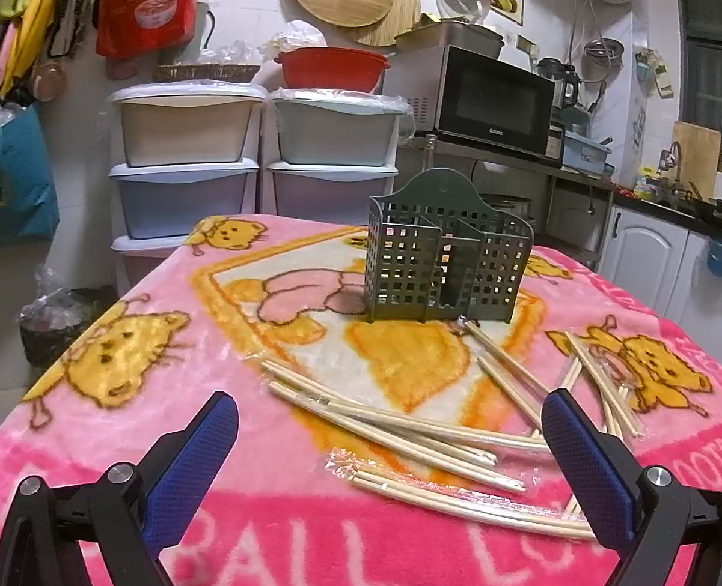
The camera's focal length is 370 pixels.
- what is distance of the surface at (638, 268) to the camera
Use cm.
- 139.4cm
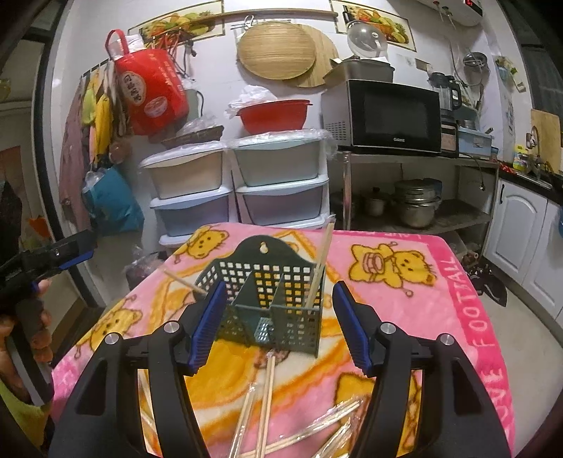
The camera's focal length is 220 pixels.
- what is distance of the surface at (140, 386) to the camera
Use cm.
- 21.7cm
